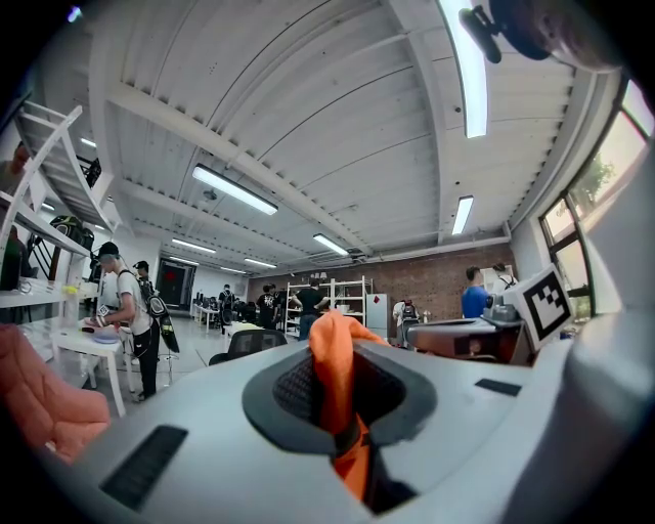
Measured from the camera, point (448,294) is 334.6 centimeters away.
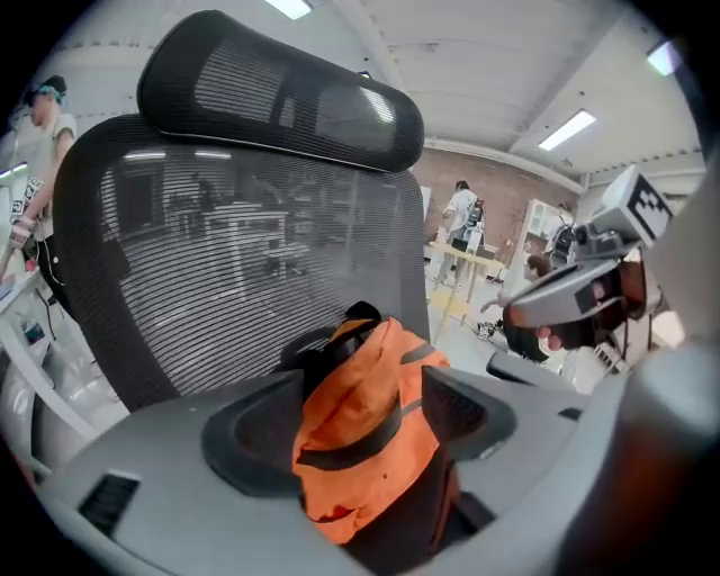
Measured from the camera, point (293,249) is 19.5 centimeters away.
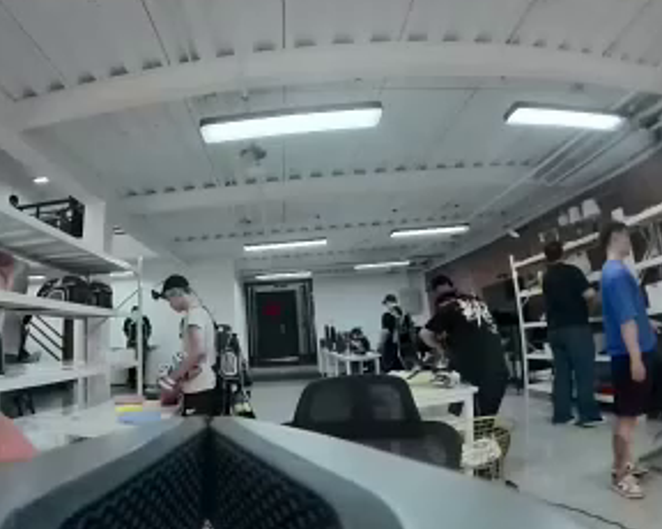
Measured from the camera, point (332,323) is 624.2 centimeters away.
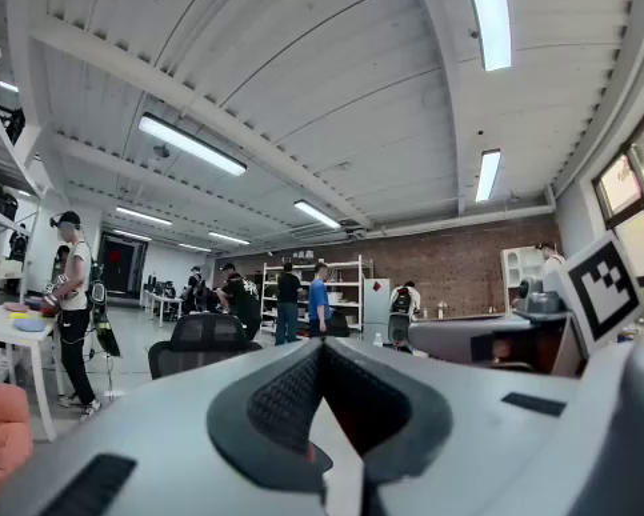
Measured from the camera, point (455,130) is 153.0 centimeters away.
